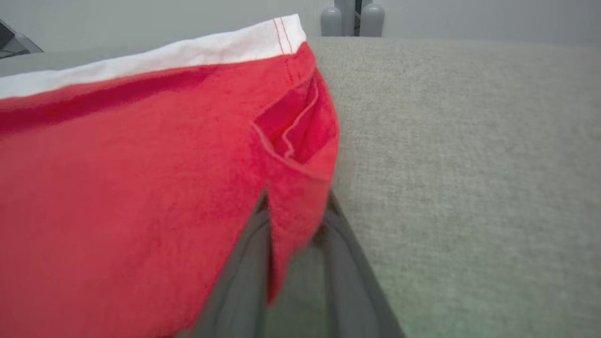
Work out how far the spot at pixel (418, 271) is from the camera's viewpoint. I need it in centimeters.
7.8 cm
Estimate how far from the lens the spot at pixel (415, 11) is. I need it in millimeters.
367 mm
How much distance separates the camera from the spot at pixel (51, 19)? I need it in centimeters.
51.7 cm
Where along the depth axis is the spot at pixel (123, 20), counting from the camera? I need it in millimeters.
489 mm
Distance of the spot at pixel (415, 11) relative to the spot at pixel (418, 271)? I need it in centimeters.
43.4 cm
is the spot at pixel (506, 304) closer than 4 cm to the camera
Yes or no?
No
